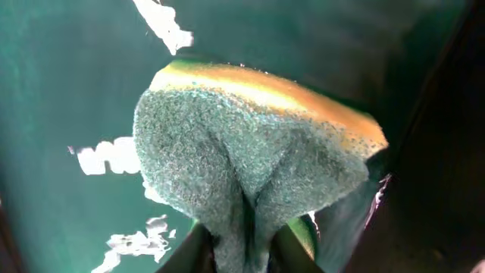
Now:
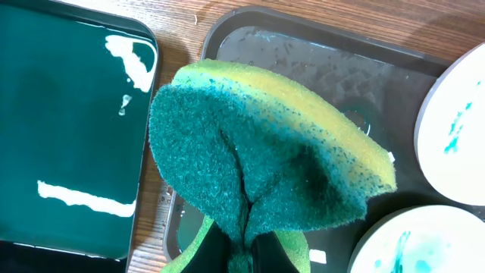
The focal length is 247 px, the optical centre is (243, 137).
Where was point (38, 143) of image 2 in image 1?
[120, 211]
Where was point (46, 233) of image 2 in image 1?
out of view
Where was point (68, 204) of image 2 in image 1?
out of view
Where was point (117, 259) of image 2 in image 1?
out of view
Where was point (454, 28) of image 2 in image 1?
out of view
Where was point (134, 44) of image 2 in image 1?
out of view
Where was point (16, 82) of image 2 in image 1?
[46, 84]
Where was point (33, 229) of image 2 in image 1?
out of view
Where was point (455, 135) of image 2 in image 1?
out of view
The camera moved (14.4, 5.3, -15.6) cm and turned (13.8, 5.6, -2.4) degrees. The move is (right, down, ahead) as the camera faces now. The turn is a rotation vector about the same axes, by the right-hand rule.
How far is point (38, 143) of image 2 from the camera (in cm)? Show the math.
Match in image 1: (120, 211)
Lens distortion: small
With the camera's turn undone = (120, 211) rotated by (-13.8, -5.6, 2.4) degrees = (67, 283)
Parallax in y = 283 - 143 = 140 px
Pixels from centre = 283 - 137 = 146 px
Depth = (focal length · move down - pixels from centre · move ahead) / parallax = (247 · 5.3 - 146 · (-15.6)) / 140 = (1309.1 - (-2277.6)) / 140 = 3586.7 / 140 = 25.6 cm
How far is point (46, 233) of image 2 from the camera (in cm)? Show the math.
Match in image 1: out of view, so can't triangulate
Depth by eye ≈ 27.9 cm
